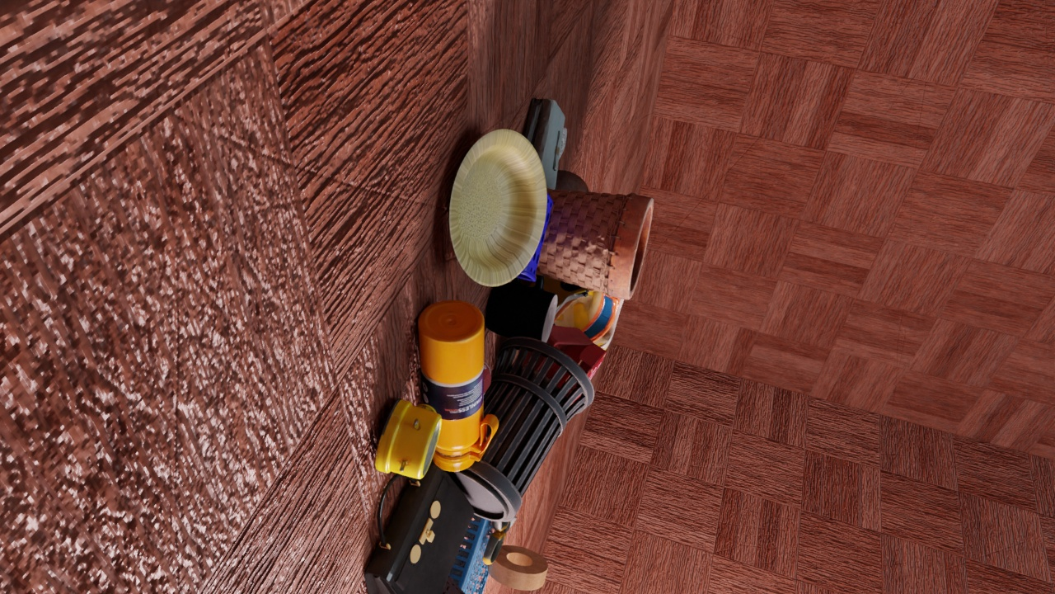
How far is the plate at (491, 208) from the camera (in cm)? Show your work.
Opposite edges: (505, 129), (489, 287)
True span ~ 18.9 cm
Span in the image = sqrt((505 - 489)**2 + (287 - 129)**2) = 159 px
Focal length ~ 760 px
Depth = focal length * true span / span in the image = 760 * 18.9 / 159 = 90.3 cm
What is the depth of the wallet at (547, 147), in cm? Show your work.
Opposite edges: (563, 112), (547, 187)
True span ~ 11.6 cm
Span in the image = sqrt((563 - 547)**2 + (187 - 112)**2) = 77 px
Depth = focal length * true span / span in the image = 760 * 11.6 / 77 = 114.5 cm
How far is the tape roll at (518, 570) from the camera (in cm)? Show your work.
Opposite edges: (489, 567), (548, 567)
True span ~ 9.4 cm
Span in the image = 548 - 489 = 59 px
Depth = focal length * true span / span in the image = 760 * 9.4 / 59 = 121.1 cm
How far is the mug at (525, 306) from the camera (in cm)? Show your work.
Opposite edges: (484, 310), (556, 310)
True span ~ 11.2 cm
Span in the image = 556 - 484 = 72 px
Depth = focal length * true span / span in the image = 760 * 11.2 / 72 = 118.2 cm
